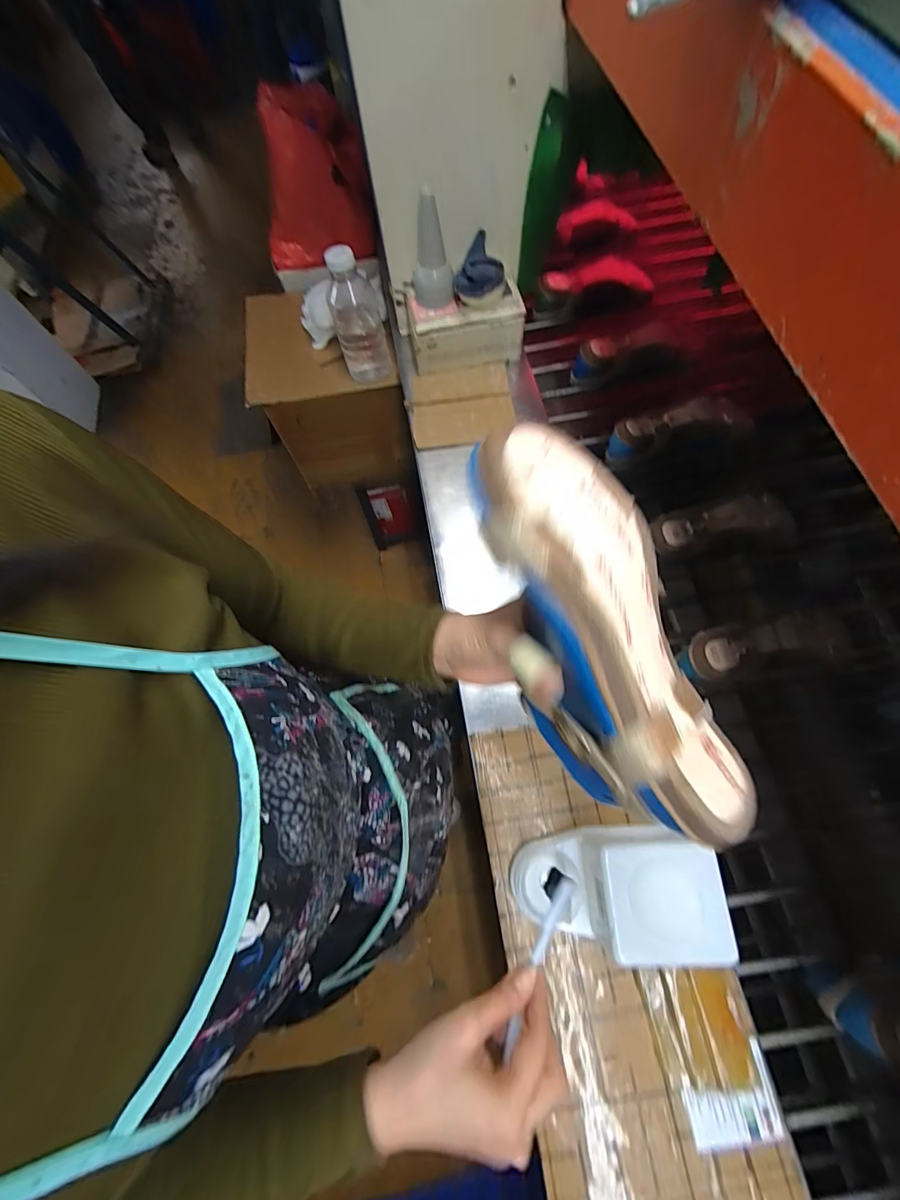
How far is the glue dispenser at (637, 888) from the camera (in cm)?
43.8
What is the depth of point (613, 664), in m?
0.201
